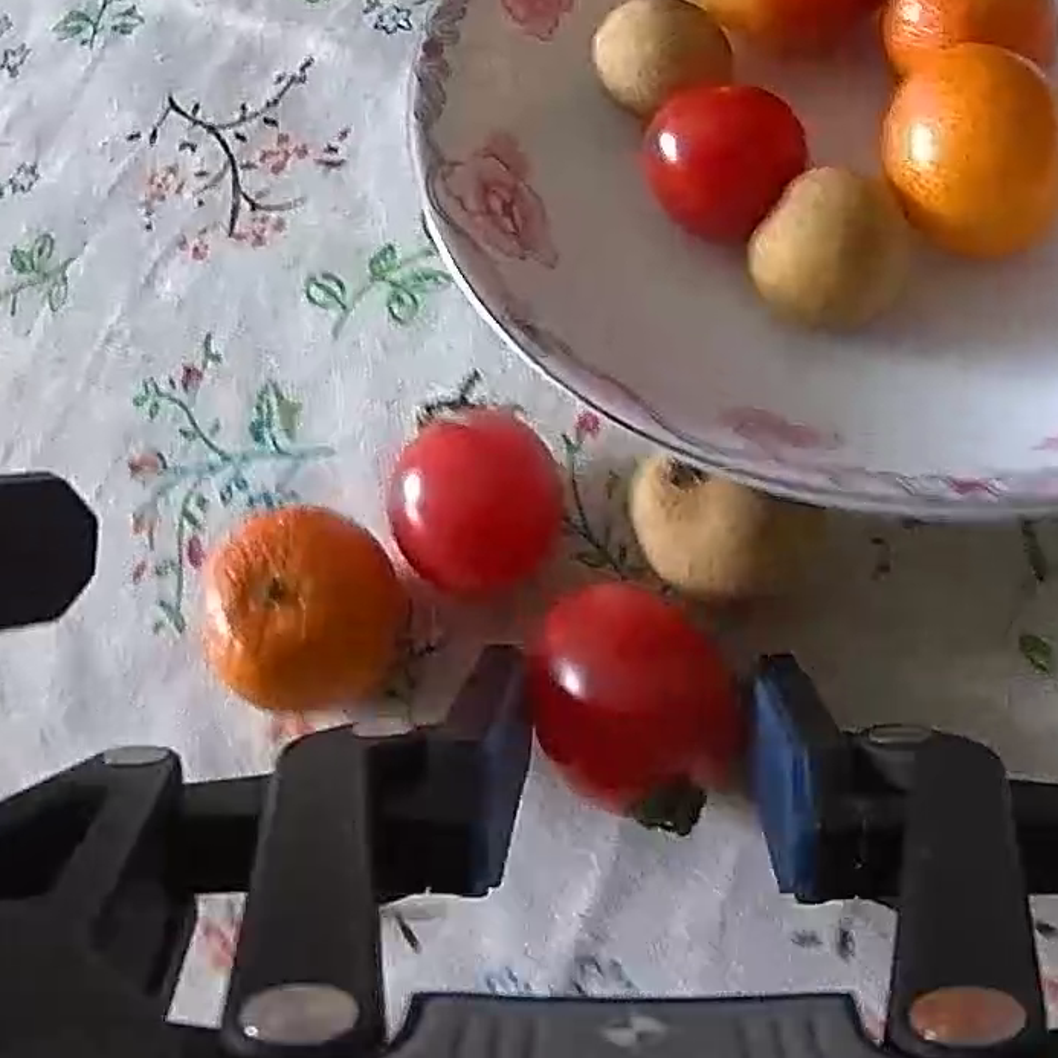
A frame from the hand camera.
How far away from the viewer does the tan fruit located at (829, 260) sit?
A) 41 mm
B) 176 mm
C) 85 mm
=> B)
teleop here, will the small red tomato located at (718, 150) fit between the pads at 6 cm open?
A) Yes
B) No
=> A)
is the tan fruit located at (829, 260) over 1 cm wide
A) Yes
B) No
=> A)
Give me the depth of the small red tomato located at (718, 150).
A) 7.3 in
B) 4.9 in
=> A)
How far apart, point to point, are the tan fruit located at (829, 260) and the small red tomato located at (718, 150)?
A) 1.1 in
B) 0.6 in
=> A)
